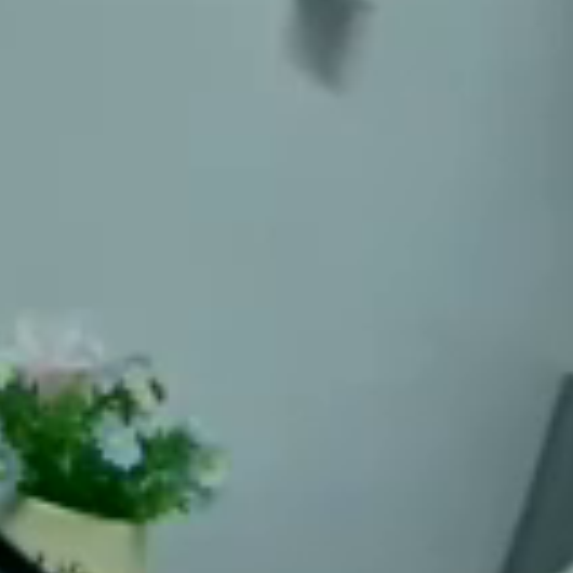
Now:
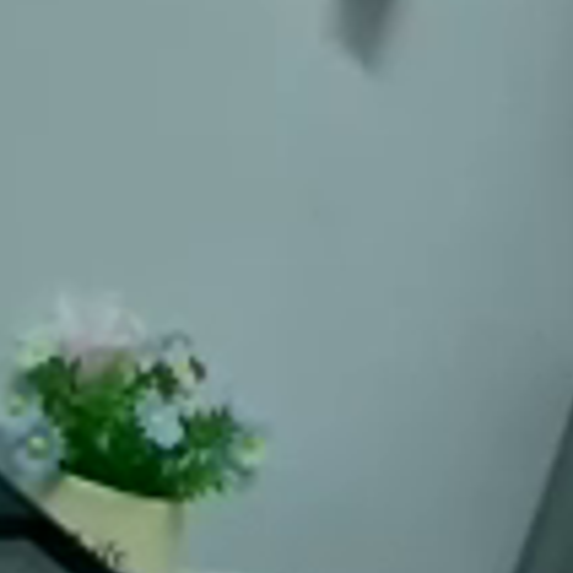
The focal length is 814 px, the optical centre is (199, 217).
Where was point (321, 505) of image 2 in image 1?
[286, 522]
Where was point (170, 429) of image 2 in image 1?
[129, 451]
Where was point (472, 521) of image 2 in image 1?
[451, 532]
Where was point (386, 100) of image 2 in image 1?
[347, 118]
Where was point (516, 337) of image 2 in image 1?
[488, 349]
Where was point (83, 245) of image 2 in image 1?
[43, 270]
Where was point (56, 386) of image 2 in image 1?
[16, 410]
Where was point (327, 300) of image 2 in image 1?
[292, 317]
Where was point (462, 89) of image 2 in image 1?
[425, 104]
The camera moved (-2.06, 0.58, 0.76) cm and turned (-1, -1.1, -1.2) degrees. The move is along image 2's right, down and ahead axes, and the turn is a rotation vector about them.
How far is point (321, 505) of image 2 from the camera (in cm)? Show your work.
Match in image 1: (286, 522)
Lens distortion: too large to triangulate
Estimated depth ≈ 88.8 cm
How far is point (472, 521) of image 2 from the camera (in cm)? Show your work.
Match in image 1: (451, 532)
Lens distortion: too large to triangulate
Estimated depth ≈ 121.6 cm
